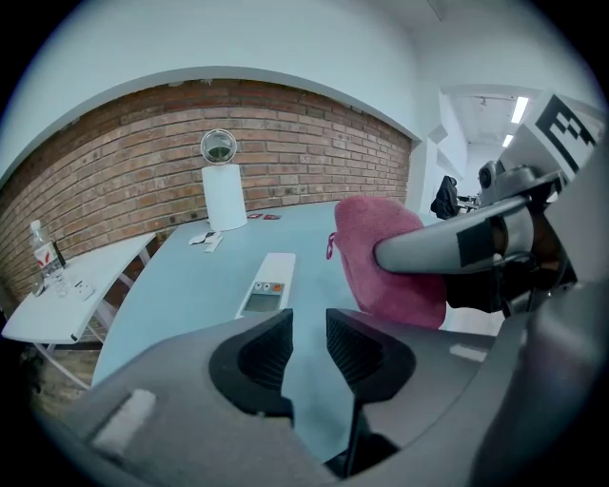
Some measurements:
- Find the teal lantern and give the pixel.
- Not in the image.
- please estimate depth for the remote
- About 185 mm.
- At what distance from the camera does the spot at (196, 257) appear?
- About 292 mm.
